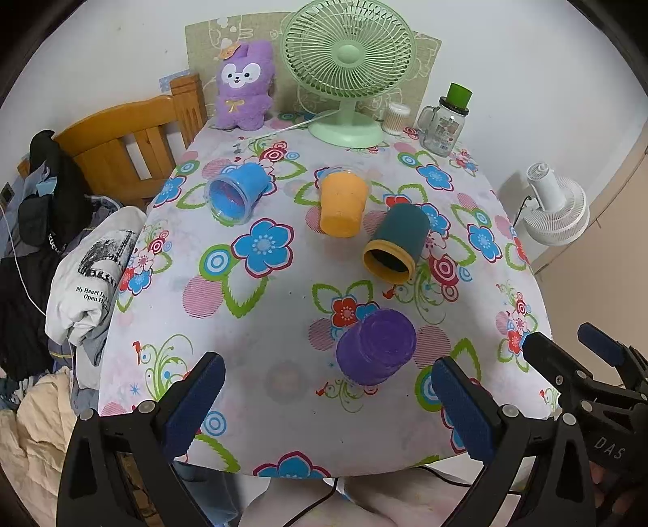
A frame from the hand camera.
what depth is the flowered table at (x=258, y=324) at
11.0 inches
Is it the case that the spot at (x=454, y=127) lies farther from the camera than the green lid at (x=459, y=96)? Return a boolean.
true
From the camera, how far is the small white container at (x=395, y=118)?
19.1 inches
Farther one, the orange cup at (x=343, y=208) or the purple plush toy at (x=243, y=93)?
the purple plush toy
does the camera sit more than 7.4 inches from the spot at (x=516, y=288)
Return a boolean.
true
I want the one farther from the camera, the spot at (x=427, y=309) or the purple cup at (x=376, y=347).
the spot at (x=427, y=309)
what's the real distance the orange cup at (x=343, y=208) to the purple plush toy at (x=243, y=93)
14.9 inches
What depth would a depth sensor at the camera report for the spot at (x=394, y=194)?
16.0 inches
